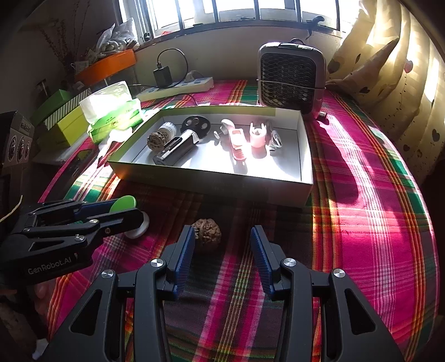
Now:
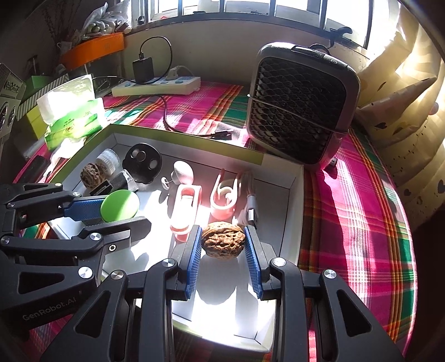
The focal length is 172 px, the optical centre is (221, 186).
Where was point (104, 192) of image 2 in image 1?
[175, 144]
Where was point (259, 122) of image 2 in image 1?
[268, 94]
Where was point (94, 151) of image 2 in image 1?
[150, 129]
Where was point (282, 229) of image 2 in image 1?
[297, 149]
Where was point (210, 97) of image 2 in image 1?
[225, 90]
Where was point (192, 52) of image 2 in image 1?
[198, 58]
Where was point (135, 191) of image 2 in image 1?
[196, 143]
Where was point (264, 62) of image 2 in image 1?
[263, 56]
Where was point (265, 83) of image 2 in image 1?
[267, 69]
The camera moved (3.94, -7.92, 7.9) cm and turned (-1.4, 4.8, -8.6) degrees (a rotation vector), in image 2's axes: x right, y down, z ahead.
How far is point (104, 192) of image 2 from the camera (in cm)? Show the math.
In image 1: (175, 144)
Lens distortion: too large to triangulate
Depth ~ 13.2 cm
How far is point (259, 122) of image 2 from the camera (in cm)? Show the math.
In image 1: (268, 94)
Lens distortion: too large to triangulate
Depth ~ 18.1 cm
